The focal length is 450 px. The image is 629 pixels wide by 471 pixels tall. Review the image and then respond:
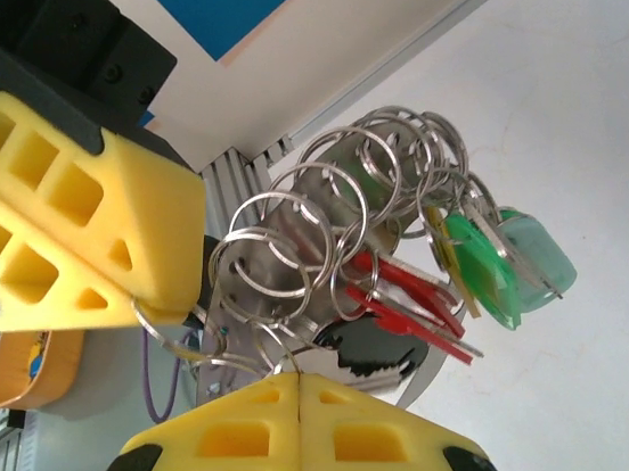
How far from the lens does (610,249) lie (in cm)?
36.5

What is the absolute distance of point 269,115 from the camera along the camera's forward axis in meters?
0.715

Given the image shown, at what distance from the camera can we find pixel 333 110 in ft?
2.153

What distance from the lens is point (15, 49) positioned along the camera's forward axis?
114 millimetres

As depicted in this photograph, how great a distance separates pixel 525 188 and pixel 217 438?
424 mm

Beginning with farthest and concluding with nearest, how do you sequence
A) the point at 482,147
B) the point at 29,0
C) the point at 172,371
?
the point at 172,371 > the point at 482,147 > the point at 29,0

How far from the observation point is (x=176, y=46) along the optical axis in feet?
1.918

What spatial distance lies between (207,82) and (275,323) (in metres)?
0.605

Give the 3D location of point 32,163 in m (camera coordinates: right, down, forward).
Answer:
(-0.059, -0.015, 0.091)

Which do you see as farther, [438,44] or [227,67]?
[227,67]

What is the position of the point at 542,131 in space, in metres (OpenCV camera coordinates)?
(0.224, -0.102, 0.446)

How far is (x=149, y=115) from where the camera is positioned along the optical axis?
644mm

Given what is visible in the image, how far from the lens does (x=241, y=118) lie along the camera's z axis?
701mm

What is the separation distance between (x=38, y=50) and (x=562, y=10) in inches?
21.85

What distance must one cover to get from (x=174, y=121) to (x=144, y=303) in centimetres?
63.1

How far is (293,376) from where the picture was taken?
88 millimetres

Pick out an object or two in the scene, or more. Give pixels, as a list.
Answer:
- keyring [166, 324]
- black key [372, 349]

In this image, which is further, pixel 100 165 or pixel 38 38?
pixel 38 38
